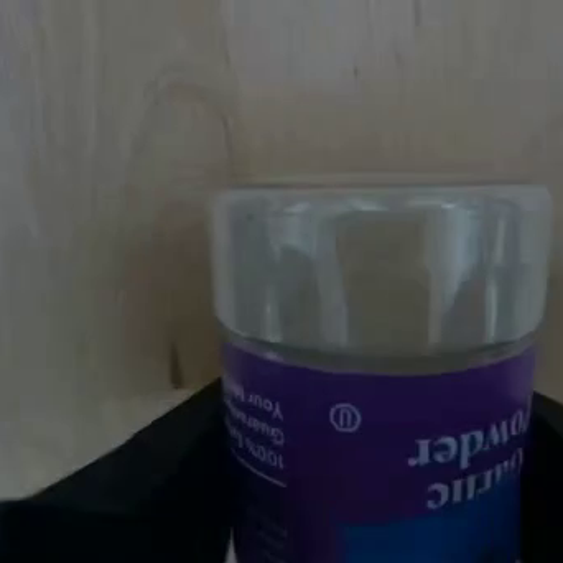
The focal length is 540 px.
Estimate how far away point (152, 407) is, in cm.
11.3
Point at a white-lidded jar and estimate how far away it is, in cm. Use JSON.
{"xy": [381, 279], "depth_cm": 6.5}
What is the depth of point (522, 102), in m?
0.094
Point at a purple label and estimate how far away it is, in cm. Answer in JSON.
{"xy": [377, 455], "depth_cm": 6.6}
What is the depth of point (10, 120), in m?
0.099
